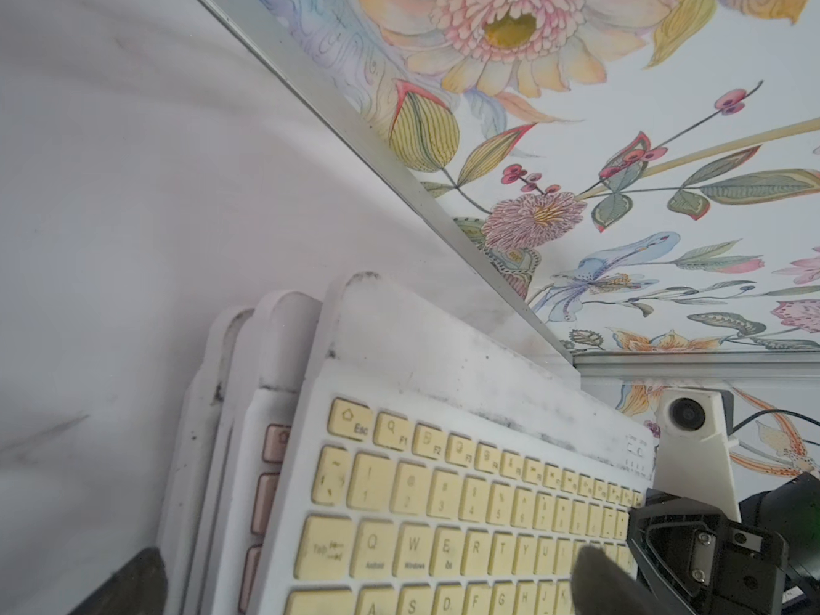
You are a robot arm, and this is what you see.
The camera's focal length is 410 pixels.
the yellow keypad at 350,419 lateral offset from jaws - left by 0.006 m
the yellow keypad at 350,419 up/down from approach axis (gripper frame) - up by 0.022 m
the yellow keypad at 350,419 approach depth from the gripper tips - 0.025 m
